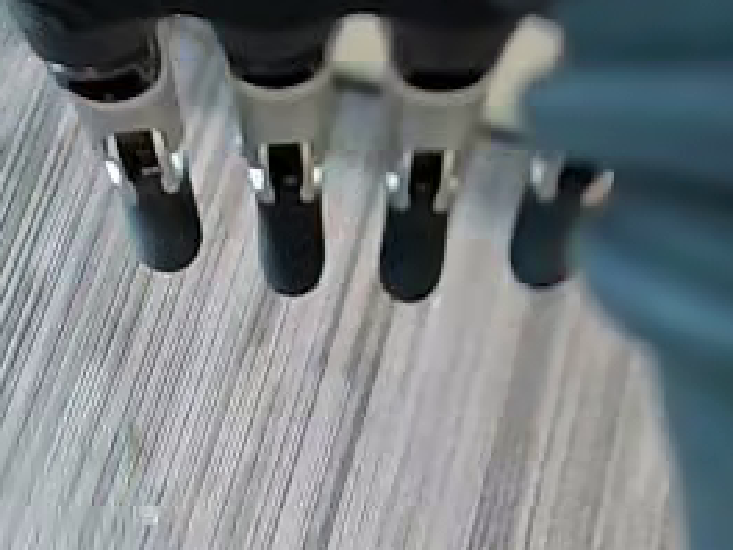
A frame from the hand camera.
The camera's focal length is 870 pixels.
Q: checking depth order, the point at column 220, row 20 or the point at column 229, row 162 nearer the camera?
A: the point at column 220, row 20
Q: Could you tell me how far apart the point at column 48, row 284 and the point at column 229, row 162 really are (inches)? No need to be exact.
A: 6 inches
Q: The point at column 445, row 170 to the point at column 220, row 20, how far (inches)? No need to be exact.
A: 3 inches
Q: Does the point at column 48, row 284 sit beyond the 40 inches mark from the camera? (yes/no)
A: no
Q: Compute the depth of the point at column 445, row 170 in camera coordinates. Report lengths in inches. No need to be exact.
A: 7 inches
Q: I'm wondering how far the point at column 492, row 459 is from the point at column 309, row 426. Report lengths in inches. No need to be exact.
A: 5 inches
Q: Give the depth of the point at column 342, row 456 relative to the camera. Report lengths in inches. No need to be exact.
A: 24 inches
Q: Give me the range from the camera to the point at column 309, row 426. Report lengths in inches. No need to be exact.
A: 24 inches
